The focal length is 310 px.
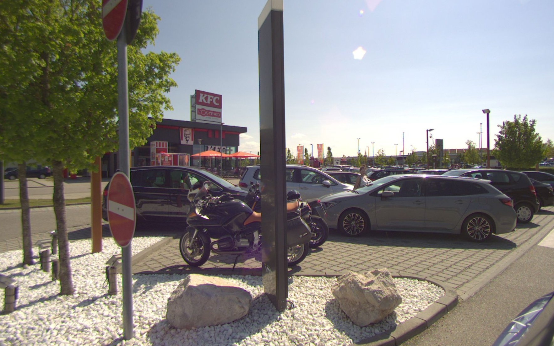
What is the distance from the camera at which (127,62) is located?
8.42 feet

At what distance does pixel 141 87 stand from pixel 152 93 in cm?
13

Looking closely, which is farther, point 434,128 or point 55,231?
point 434,128

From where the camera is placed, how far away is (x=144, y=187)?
740 cm

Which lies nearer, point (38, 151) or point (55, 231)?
point (38, 151)

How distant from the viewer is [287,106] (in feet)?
10.2

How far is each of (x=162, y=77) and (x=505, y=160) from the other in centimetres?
2727

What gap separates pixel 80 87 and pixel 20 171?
2.39 meters

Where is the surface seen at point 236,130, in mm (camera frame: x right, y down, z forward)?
(-5498, -5583, 41664)

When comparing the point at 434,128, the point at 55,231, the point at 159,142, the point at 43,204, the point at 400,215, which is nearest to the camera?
the point at 400,215

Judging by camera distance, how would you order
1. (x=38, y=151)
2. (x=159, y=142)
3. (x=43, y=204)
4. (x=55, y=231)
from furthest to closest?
(x=159, y=142), (x=43, y=204), (x=55, y=231), (x=38, y=151)

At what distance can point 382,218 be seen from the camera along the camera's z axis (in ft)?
23.2

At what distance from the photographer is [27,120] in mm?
2823

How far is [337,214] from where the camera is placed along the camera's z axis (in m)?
7.17

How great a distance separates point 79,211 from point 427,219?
11068mm

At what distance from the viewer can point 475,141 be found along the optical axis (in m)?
67.3

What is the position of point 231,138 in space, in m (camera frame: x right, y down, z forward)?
(-6.25, -4.59, 42.89)

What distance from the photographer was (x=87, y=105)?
2964mm

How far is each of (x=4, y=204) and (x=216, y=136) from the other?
29.8 meters

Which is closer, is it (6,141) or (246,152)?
(6,141)

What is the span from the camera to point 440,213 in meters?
6.96

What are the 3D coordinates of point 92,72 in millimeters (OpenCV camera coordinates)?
(-1761, -923, 2921)

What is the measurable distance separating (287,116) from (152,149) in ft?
101
